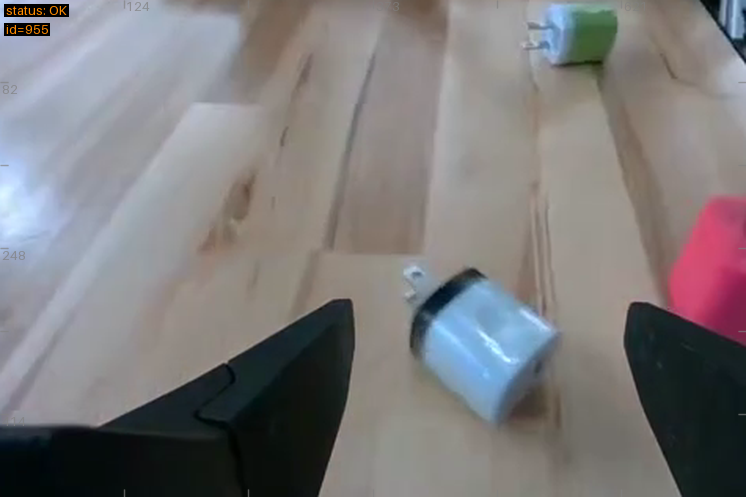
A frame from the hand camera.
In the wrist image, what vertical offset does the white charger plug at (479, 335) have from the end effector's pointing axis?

down by 15 millimetres

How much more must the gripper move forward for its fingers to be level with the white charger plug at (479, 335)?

about 26 millimetres

